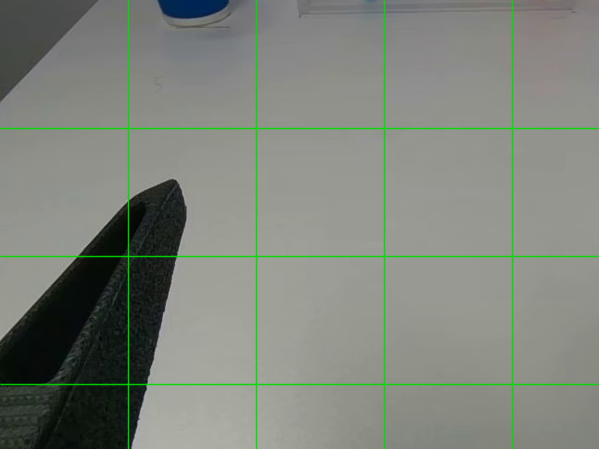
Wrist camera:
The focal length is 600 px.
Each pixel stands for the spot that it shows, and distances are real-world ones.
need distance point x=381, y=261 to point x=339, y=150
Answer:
Approx. 10.0 centimeters
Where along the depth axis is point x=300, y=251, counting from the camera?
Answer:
Approx. 31.6 centimeters
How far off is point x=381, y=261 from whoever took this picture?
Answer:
Approx. 30.4 centimeters
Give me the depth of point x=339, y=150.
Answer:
Approx. 37.8 centimeters
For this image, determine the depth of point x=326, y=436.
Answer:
Approx. 23.9 centimeters
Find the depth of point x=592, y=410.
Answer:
Approx. 22.9 centimeters
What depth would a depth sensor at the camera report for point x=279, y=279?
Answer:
Approx. 30.3 centimeters
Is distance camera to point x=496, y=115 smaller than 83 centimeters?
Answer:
Yes
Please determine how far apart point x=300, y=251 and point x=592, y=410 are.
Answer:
Approx. 15.7 centimeters
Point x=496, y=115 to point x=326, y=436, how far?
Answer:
Approx. 24.7 centimeters
